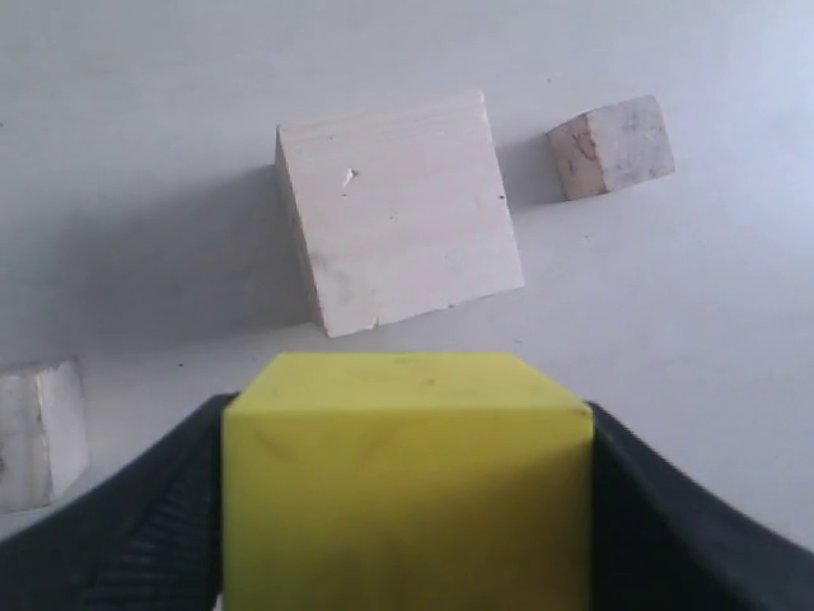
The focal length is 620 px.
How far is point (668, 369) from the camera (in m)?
0.347
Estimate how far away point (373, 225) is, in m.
0.229
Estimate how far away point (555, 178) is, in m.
0.332
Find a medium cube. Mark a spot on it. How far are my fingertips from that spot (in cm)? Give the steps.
Where the fingertips would meet: pixel (413, 444), depth ≈ 12.0 cm
Medium cube: pixel (40, 433), depth ≈ 23.3 cm
Ahead = object depth − fingertip depth = 23.3 − 12.0 = 11.3 cm
Right of the fingertips ≈ -13.6 cm
Down from the fingertips ≈ 2.6 cm
Total distance = √(ahead² + right² + down²) = √(11.3² + (-13.6)² + 2.6²) = 17.9 cm
